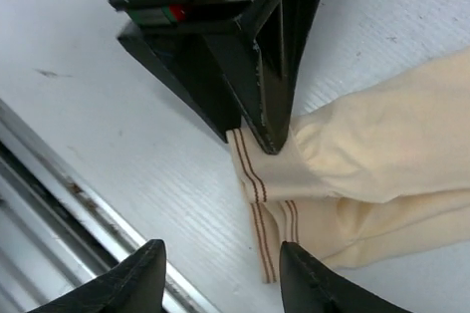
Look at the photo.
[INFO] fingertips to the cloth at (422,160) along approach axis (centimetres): 7
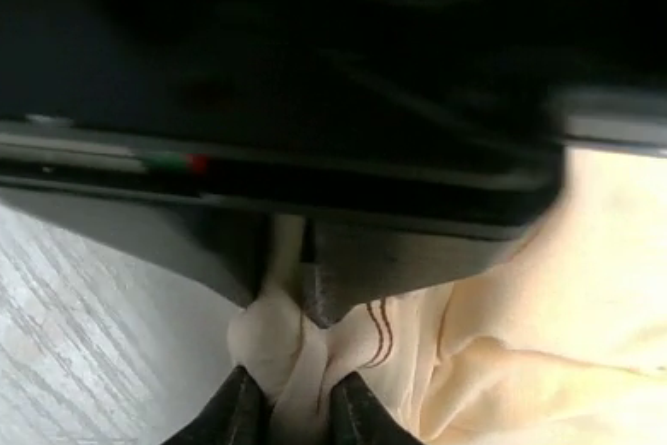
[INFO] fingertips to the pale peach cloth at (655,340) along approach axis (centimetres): 1
